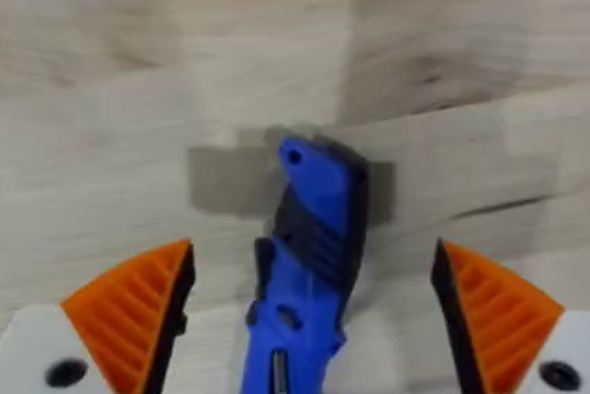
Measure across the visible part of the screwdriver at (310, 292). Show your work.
Actual size ≈ 4.5 cm
Endpoints: (259, 282), (347, 300)
Size in pixels = √((347 − 259)² + (300 − 282)²) = 90 px
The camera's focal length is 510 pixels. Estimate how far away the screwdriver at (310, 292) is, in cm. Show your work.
Distance = focal length × actual size / size in pixels = 510 × 4.5 / 90 = 25.5 cm
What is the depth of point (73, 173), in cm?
26.3
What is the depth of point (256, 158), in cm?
26.0
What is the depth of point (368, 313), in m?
0.302
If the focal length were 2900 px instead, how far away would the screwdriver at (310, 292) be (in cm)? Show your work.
Distance = focal length × actual size / size in pixels = 2900 × 4.5 / 90 = 145.0 cm
